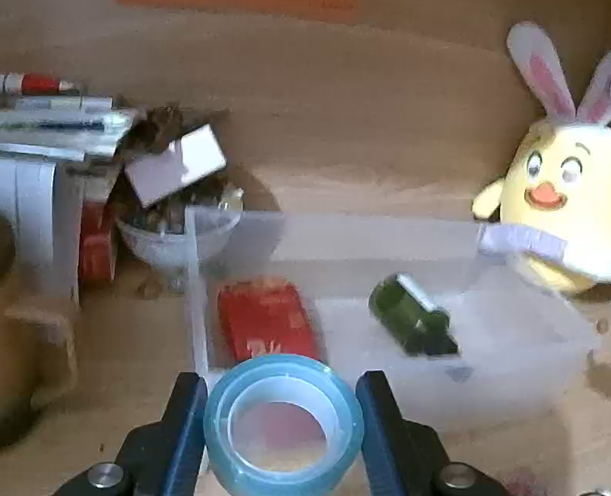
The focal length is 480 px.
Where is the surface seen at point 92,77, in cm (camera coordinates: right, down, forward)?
(-17.9, -14.6, 35.7)

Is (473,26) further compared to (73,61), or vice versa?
(473,26)

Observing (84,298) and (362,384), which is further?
(84,298)

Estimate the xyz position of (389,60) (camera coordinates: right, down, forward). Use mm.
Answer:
(80, -178, 423)

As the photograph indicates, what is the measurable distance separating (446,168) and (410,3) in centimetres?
18.4

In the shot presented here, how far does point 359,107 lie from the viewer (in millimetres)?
441

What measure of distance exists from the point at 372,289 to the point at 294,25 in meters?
0.239

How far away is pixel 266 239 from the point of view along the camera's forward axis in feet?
1.149

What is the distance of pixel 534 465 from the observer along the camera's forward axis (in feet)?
0.870

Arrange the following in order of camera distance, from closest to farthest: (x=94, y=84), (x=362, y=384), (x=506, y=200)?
(x=362, y=384)
(x=94, y=84)
(x=506, y=200)

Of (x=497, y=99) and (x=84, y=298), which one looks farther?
(x=497, y=99)

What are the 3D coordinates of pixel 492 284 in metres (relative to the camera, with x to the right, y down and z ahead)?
(0.162, 0.030, 0.388)

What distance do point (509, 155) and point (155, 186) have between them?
0.394 metres

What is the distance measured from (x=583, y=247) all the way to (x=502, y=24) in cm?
23.9

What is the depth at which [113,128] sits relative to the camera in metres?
0.280

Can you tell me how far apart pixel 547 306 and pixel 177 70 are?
0.353 m

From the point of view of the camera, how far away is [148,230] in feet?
1.134

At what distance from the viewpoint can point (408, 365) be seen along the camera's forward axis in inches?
8.98

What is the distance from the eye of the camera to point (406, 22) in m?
0.406

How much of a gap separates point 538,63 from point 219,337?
1.342 feet

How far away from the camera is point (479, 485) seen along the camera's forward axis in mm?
69

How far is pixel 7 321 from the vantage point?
0.625ft

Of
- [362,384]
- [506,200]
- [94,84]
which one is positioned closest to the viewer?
[362,384]
